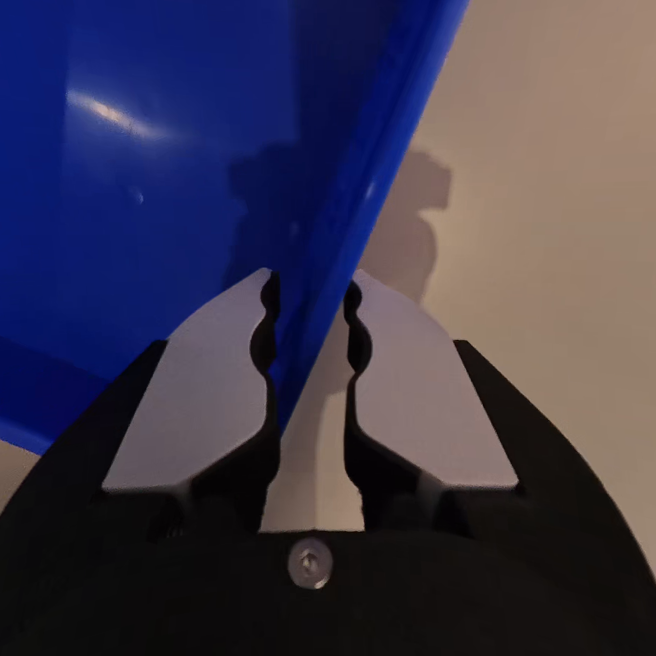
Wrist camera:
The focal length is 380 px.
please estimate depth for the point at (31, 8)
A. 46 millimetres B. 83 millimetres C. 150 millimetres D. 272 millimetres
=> C.
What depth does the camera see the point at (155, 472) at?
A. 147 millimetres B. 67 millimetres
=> B.
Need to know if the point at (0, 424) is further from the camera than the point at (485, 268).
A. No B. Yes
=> B.
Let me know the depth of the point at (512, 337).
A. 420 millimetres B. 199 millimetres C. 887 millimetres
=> B.
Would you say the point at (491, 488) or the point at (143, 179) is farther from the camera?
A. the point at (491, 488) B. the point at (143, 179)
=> B.
